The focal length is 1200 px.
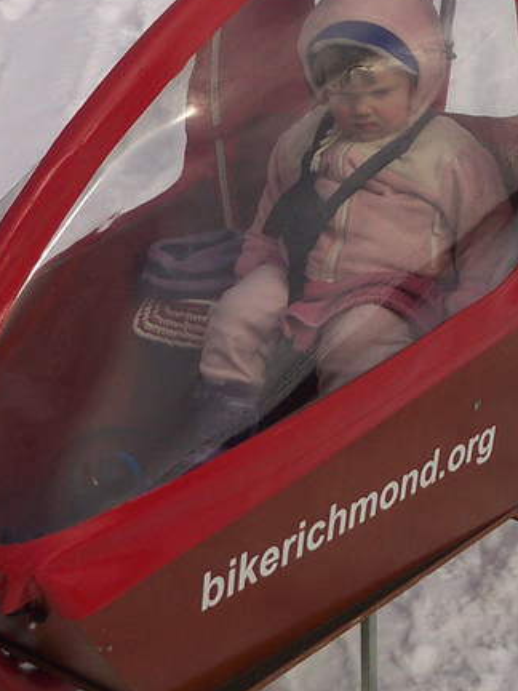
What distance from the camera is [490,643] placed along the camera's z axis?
2424 millimetres

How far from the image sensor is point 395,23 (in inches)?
74.5

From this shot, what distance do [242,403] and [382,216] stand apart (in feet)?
1.28

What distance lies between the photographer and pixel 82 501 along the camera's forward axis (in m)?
1.67

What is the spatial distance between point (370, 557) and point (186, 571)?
1.34 feet

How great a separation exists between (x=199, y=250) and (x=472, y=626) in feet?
3.23

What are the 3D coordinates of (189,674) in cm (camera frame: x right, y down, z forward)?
(-10, 46, 175)

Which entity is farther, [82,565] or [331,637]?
[331,637]

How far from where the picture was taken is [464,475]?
2.05 m

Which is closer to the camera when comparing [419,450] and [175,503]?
[175,503]

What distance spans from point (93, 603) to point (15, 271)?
1.59 feet

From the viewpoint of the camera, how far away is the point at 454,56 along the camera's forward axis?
2014 millimetres

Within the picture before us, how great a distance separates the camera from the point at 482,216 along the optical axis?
1987 mm

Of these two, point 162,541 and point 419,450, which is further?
point 419,450

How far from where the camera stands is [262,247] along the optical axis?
1954 millimetres

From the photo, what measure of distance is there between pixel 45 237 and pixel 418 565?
0.86 metres

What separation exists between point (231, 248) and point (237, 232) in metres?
0.04

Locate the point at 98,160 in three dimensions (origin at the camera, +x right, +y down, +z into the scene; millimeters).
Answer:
(-234, -268, 1719)

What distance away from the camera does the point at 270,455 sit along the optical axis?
168 cm

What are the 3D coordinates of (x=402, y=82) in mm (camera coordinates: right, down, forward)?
(231, -425, 1923)

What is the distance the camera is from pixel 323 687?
2.38 metres
